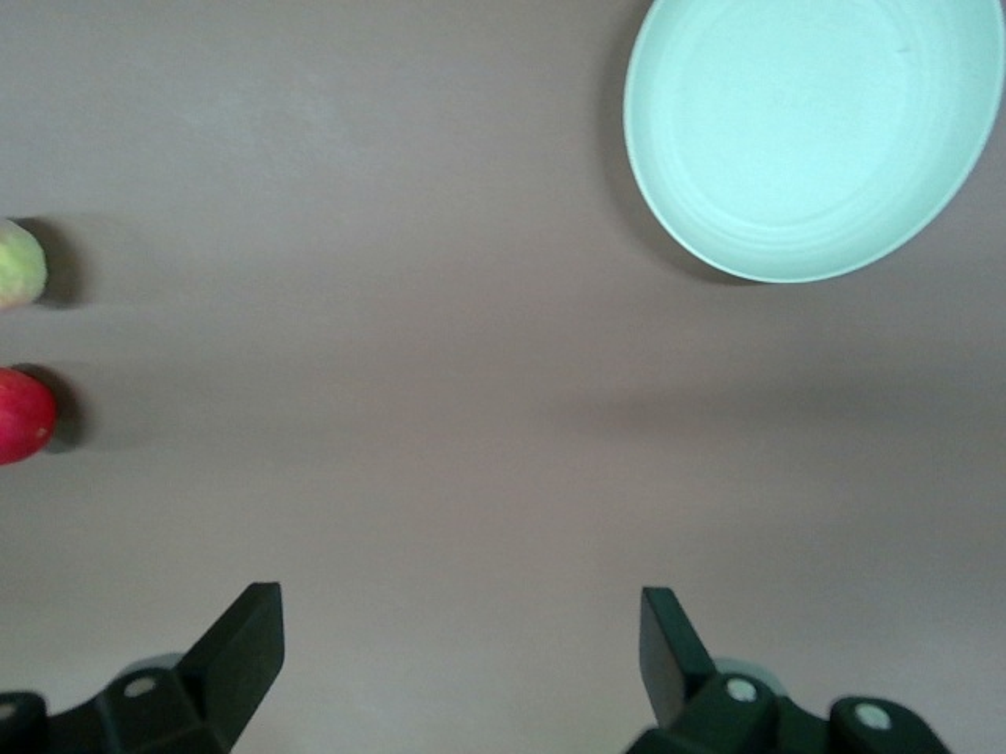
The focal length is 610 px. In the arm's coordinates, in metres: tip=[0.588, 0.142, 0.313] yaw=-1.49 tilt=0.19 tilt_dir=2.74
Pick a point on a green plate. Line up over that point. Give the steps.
Green plate: at (805, 132)
Spot straight below the gripper: (524, 341)
Gap right in the image ~ 0.189 m
Gap up in the image ~ 0.147 m
Image right, in the arm's axes = (cos(yaw), sin(yaw)) = (cos(-1.49), sin(-1.49)) = (0.081, -0.997)
Image up, in the arm's axes = (-sin(yaw), cos(yaw)) = (0.997, 0.081)
Move = gap right * image right + gap up * image up = 0.189 * (0.081, -0.997) + 0.147 * (0.997, 0.081) = (0.162, -0.177) m
Goal = tip + move = (0.588, 0.142) + (0.162, -0.177) = (0.750, -0.035) m
Length of the move = sqrt(0.162**2 + (-0.177)**2) = 0.240 m
Already lined up (within 0.02 m)? 0.240 >= 0.02, so no
